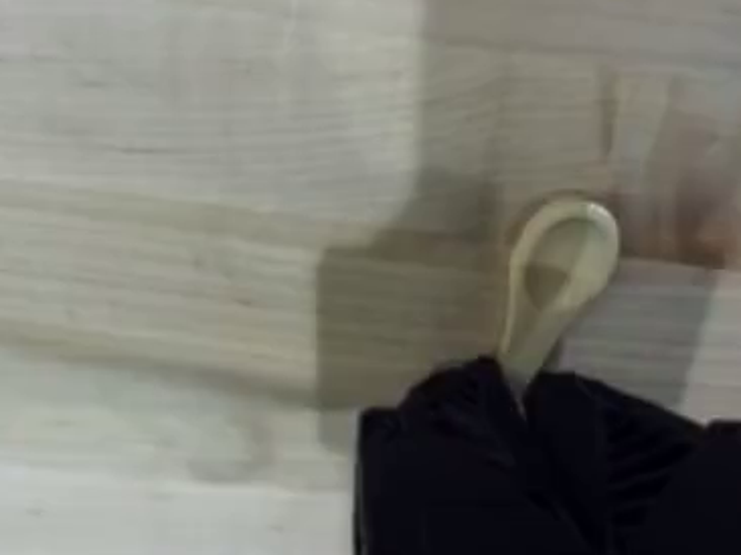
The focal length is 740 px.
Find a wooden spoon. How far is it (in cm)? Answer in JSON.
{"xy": [551, 288], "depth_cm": 20.4}
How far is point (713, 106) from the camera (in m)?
0.17
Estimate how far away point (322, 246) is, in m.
0.19
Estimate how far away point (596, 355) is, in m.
0.21
